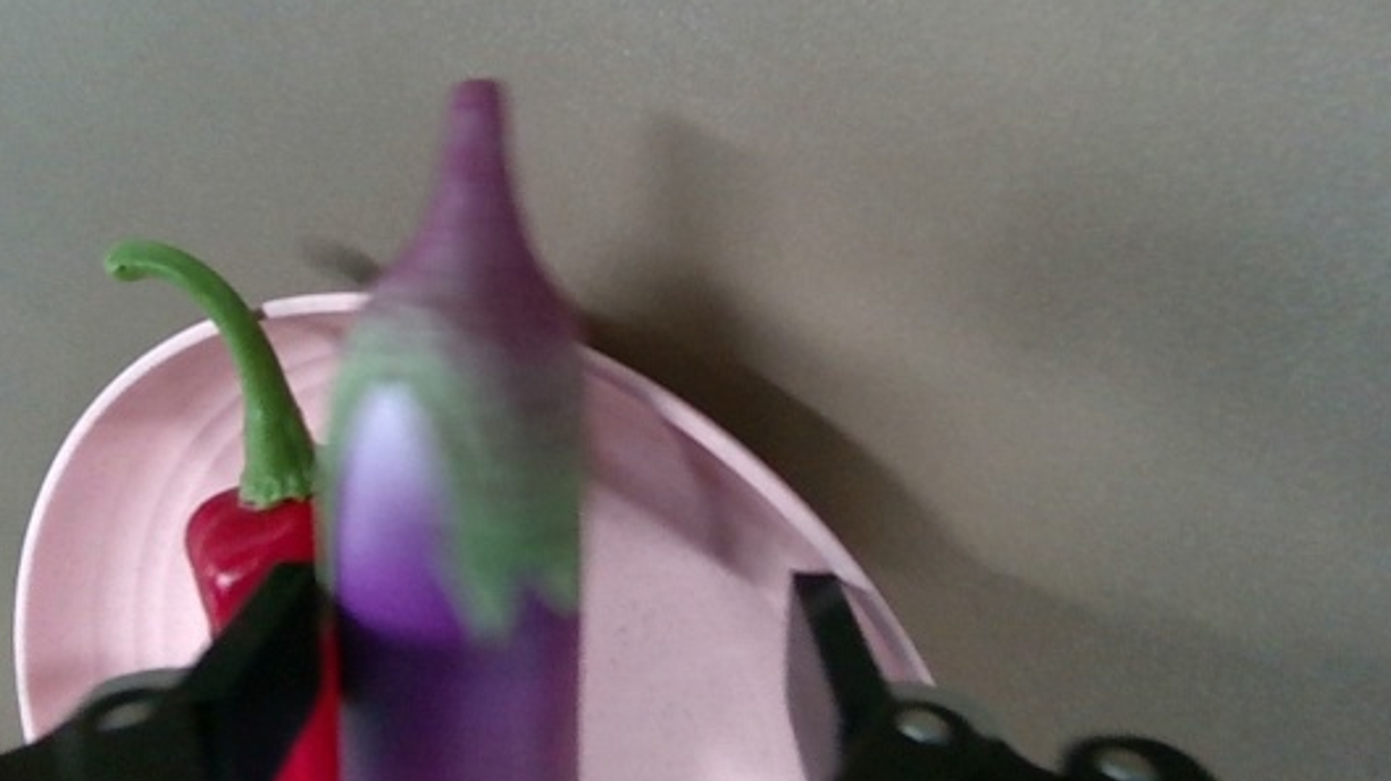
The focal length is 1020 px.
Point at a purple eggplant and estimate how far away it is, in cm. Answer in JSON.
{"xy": [456, 448], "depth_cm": 13.2}
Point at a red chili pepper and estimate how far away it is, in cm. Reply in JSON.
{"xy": [251, 527], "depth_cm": 17.0}
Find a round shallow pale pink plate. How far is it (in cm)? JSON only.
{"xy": [700, 537], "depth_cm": 17.7}
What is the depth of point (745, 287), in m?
0.172
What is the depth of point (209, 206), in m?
0.209
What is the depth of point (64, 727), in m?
0.110
